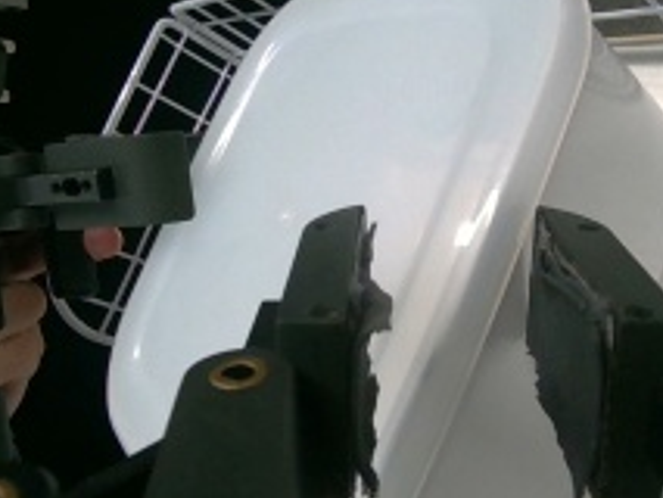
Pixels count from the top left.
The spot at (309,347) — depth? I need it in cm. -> About 8 cm.
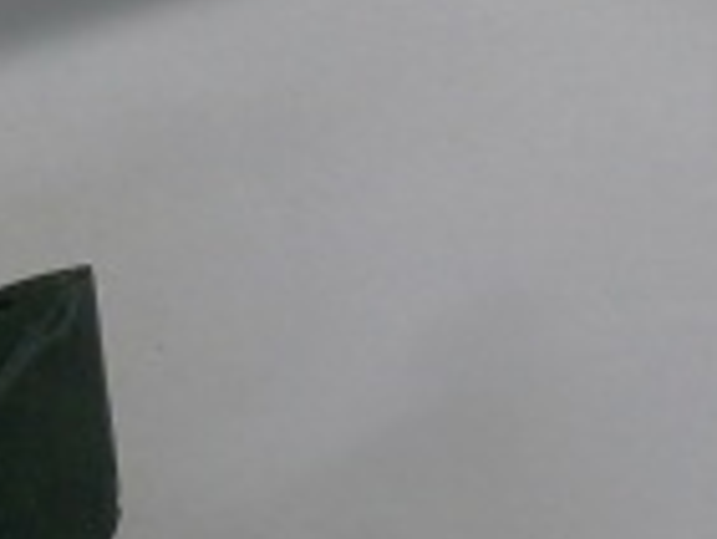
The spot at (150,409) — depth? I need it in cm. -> About 16 cm.
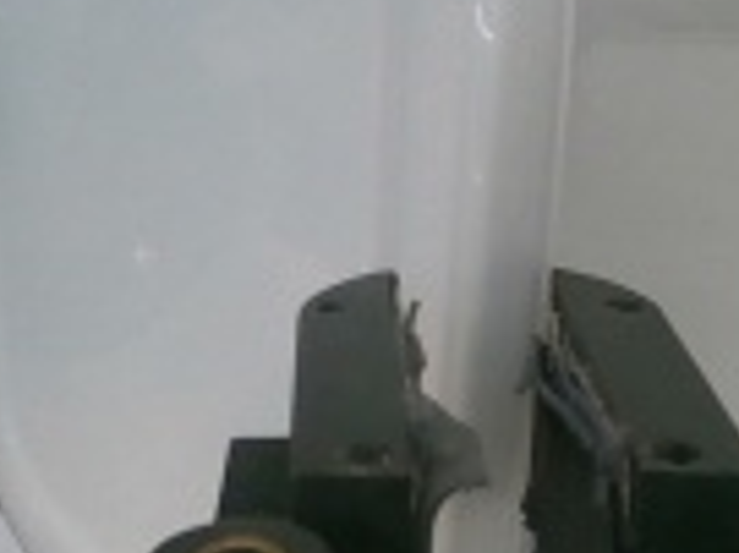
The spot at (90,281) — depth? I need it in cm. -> About 17 cm.
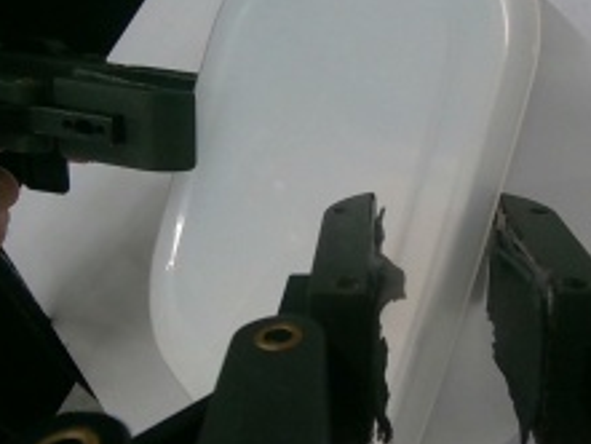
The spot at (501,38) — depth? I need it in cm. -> About 9 cm.
